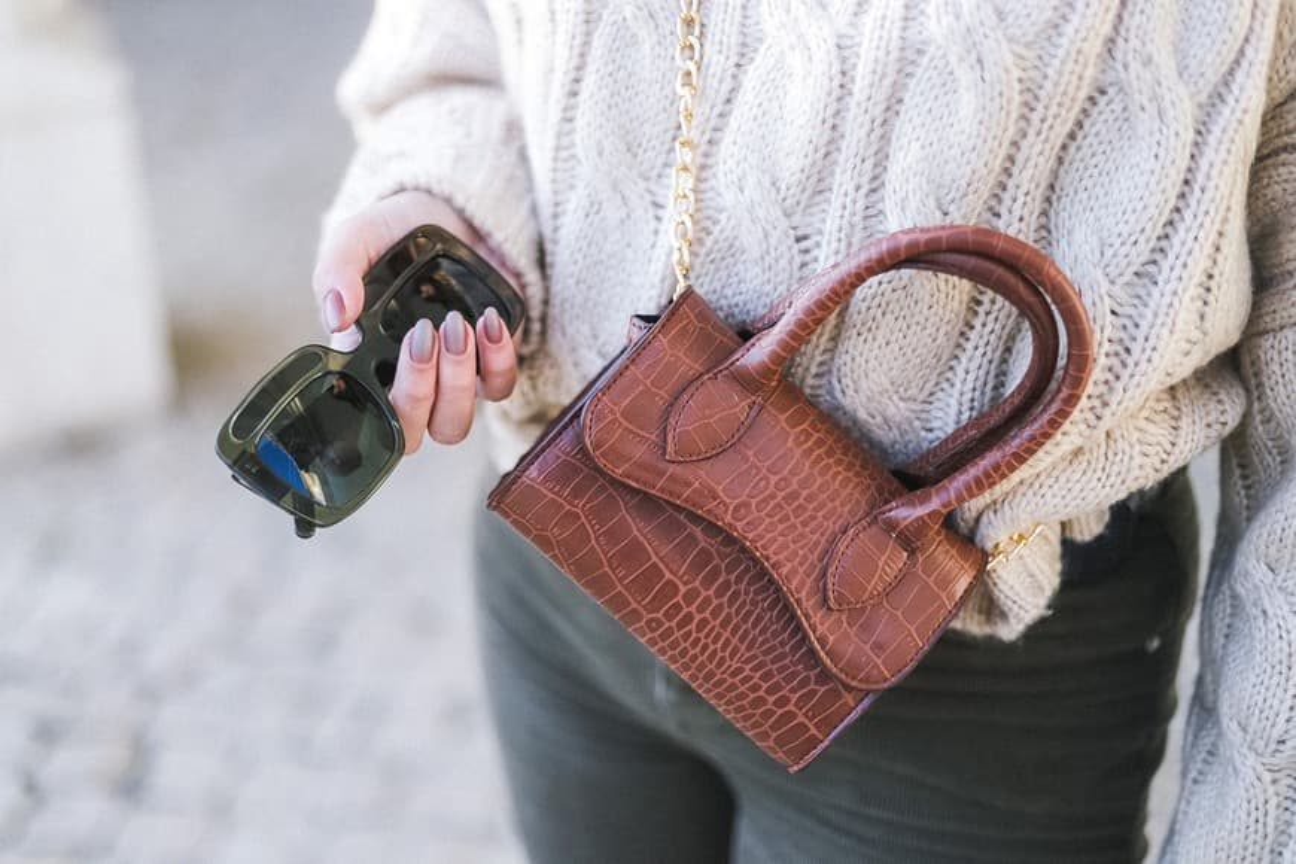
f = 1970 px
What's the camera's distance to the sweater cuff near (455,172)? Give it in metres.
0.922
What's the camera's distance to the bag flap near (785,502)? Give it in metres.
0.803
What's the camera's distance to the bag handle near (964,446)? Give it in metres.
0.802
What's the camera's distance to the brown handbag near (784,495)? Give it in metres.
0.803
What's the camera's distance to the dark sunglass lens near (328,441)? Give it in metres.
0.810
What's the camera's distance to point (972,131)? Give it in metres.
0.789
